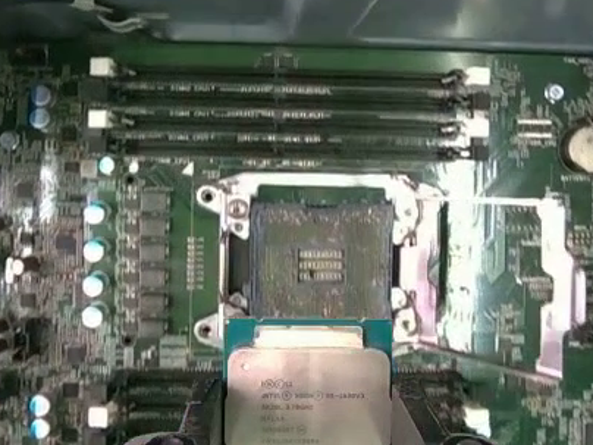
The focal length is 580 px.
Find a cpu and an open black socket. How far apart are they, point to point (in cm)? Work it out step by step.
Cpu: pixel (307, 409), depth ≈ 15.1 cm
Open black socket: pixel (319, 262), depth ≈ 24.0 cm
Difference across the image ≈ 2.7 cm
Depth difference = 24.0 - 15.1 = 8.9 cm
Straight-line distance = √(difference across the image² + depth difference²) = √(2.7² + 8.9²) = 9.3 cm
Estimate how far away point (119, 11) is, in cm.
21.1
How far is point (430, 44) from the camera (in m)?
0.241
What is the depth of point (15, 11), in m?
0.199
